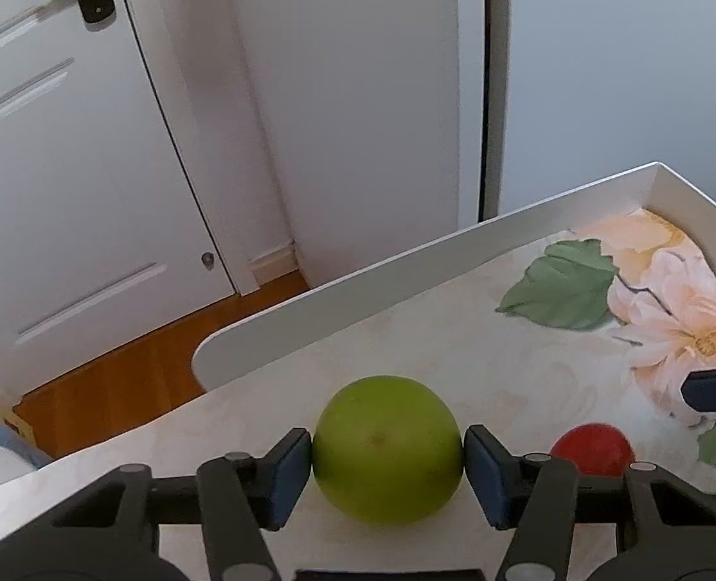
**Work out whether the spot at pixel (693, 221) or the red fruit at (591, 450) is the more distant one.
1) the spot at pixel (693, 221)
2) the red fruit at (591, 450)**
1

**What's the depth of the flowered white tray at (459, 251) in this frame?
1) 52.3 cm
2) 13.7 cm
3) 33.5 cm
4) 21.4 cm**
4

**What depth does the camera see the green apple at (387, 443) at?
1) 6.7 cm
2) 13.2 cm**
2

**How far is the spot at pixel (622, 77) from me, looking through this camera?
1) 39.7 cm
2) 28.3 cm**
2

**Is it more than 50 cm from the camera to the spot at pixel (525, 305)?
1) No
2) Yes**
1

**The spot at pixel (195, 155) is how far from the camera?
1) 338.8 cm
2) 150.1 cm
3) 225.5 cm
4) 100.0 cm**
4

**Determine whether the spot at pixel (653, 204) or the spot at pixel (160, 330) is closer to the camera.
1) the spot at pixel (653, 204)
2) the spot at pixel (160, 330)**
1

